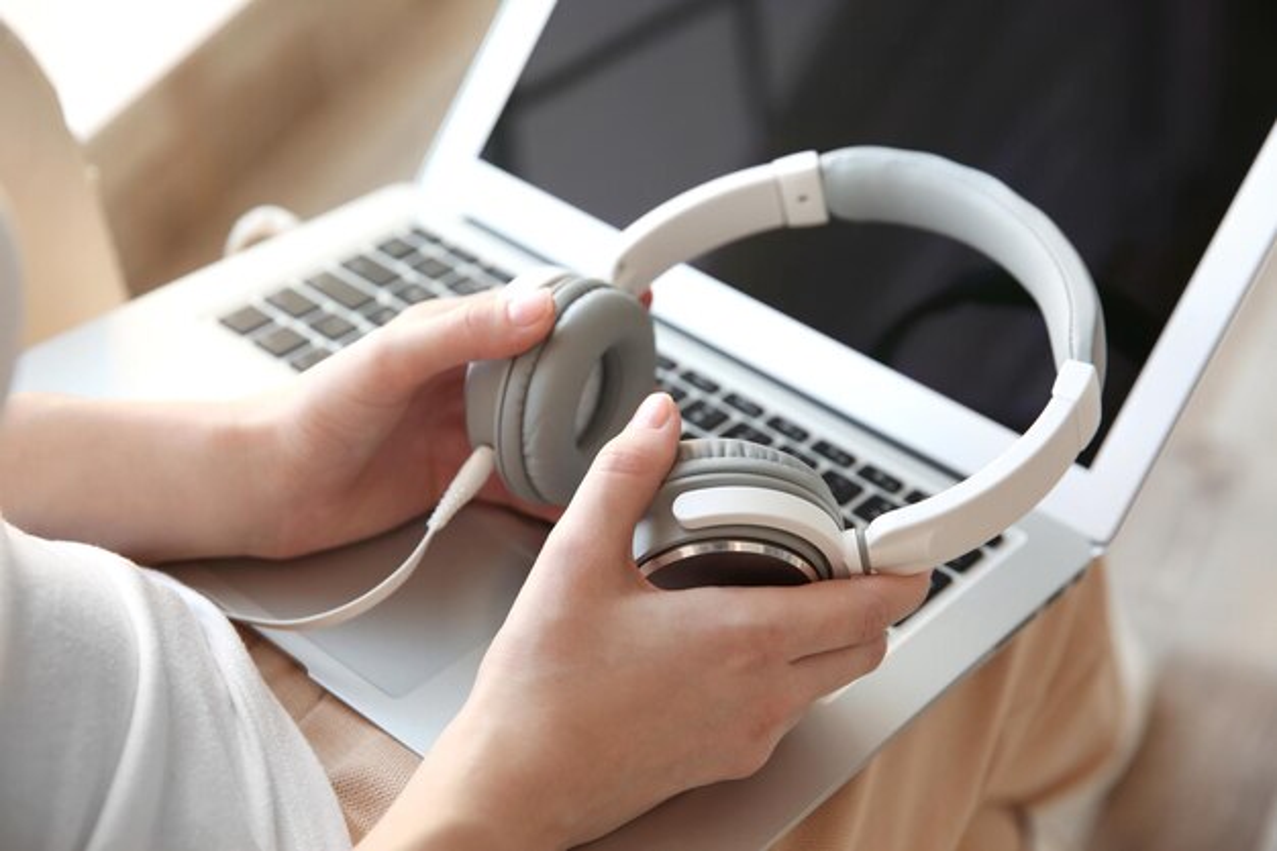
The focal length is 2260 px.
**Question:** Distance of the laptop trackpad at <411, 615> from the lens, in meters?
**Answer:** roughly 0.685m

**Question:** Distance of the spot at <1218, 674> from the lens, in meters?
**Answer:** roughly 1.006m

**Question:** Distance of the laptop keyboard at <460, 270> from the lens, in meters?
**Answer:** roughly 0.824m

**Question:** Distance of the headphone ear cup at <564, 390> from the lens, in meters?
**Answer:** roughly 0.648m

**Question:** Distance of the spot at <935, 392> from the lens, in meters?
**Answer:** roughly 0.748m

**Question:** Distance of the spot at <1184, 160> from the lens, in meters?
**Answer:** roughly 0.712m

